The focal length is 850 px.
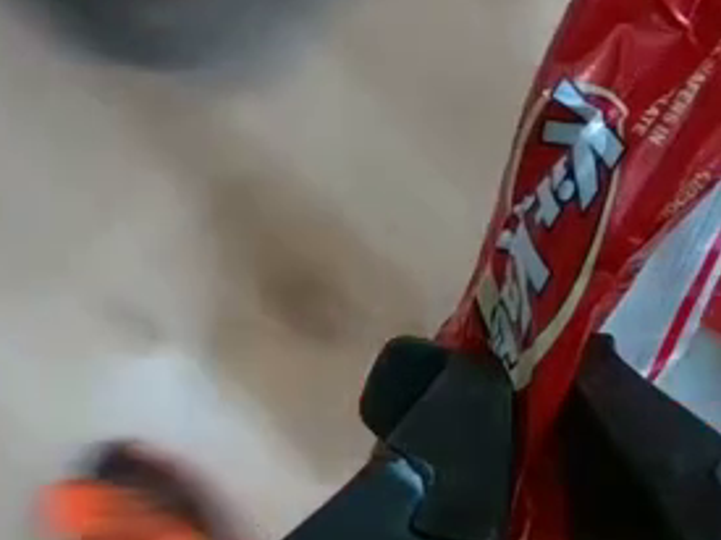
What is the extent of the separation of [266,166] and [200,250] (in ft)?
0.098

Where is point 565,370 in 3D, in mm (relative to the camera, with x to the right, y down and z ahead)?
(21, 10, 87)

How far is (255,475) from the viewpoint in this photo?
9.83 inches

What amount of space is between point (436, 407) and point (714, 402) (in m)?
0.196

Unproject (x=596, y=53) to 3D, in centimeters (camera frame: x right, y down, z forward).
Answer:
(2.5, -2.2, 8.6)

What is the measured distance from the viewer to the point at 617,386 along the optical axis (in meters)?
0.087

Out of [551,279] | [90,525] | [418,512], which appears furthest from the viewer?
[90,525]

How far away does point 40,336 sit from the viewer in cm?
24.8

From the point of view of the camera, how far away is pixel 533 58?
24.8 centimetres

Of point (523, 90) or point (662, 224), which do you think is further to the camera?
point (523, 90)

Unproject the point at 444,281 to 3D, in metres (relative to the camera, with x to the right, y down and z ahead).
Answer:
(0.025, 0.003, 0.249)

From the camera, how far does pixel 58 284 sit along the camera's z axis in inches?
9.74

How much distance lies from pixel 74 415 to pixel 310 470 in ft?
0.218

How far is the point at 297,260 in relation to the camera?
0.249 meters

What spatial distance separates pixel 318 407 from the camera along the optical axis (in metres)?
0.250

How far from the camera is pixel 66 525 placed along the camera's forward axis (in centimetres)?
23.4

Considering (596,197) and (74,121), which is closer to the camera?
(596,197)

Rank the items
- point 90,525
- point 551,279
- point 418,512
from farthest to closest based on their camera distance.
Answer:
point 90,525 → point 551,279 → point 418,512

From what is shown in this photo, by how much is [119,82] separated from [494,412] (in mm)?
195

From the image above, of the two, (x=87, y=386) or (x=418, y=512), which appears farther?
(x=87, y=386)

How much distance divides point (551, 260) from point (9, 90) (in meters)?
0.202

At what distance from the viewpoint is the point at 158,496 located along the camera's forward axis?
0.787 feet

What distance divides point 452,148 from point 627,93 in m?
0.166
